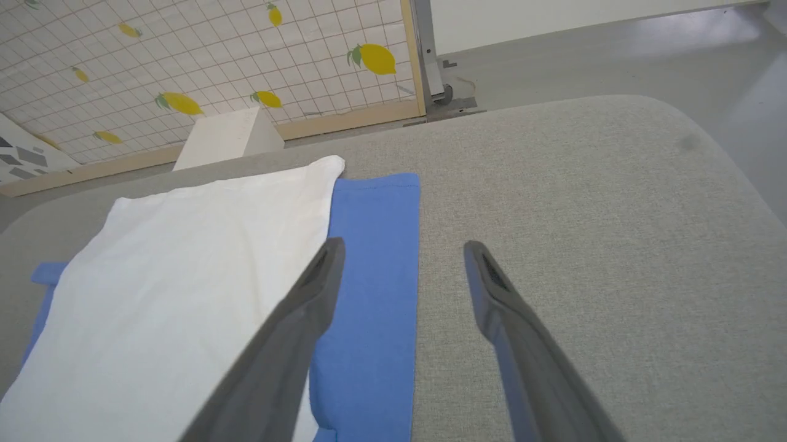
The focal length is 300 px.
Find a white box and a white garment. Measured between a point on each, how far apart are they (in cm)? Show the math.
White box: pixel (230, 135), depth: about 84.9 cm
White garment: pixel (176, 283), depth: about 31.8 cm
Offset in the image plane: about 38.1 cm
Depth offset = 84.9 - 31.8 = 53.1 cm
Distance = sqrt(offset in the image plane^2 + depth offset^2) = sqrt(38.1^2 + 53.1^2) = 65.4 cm
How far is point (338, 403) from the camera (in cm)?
22.9
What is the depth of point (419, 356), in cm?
23.6
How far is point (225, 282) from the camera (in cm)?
30.6
